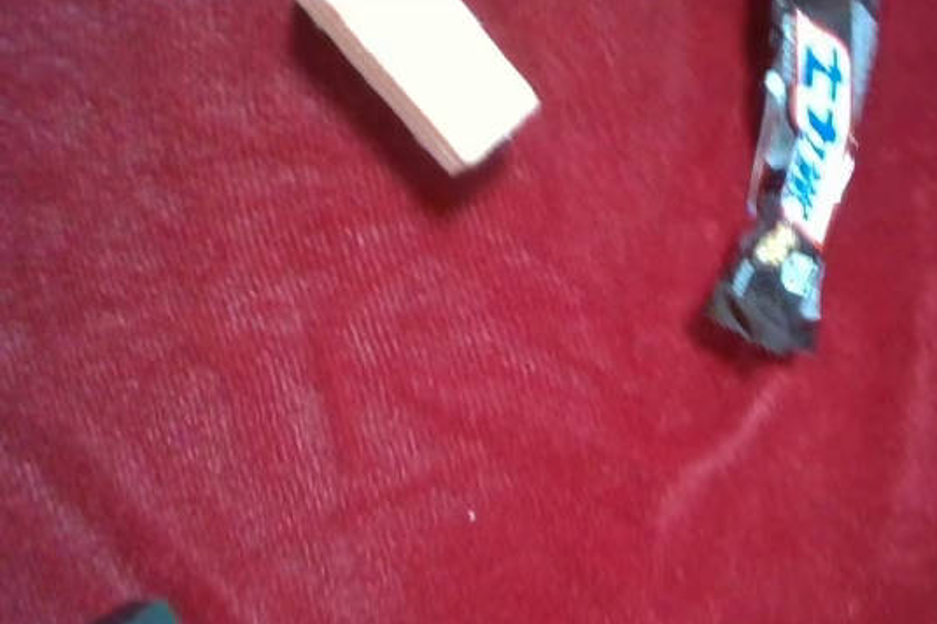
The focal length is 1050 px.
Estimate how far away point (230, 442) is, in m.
0.310
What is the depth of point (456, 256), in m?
0.319
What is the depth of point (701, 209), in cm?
33.3
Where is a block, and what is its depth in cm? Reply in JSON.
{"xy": [398, 21], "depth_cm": 27.4}
